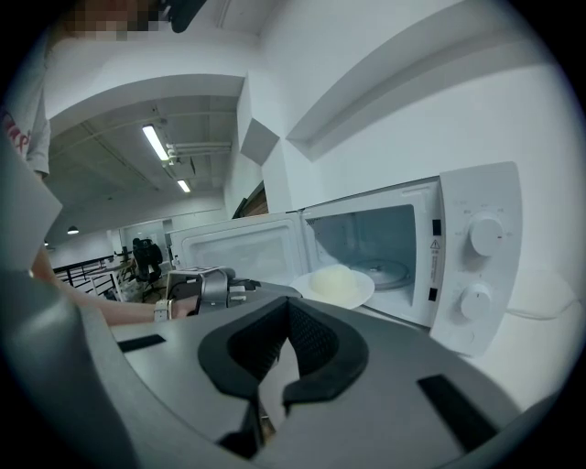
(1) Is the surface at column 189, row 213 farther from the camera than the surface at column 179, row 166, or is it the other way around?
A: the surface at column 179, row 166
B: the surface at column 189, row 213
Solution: B
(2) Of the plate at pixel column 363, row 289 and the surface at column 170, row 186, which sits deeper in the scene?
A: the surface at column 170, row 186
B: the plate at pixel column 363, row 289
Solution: A
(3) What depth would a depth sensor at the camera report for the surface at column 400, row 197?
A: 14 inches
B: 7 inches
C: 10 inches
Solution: B
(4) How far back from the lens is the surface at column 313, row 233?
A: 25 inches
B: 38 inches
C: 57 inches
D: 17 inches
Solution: D
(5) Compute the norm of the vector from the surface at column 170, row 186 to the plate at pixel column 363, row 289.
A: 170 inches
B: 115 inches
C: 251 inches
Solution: C
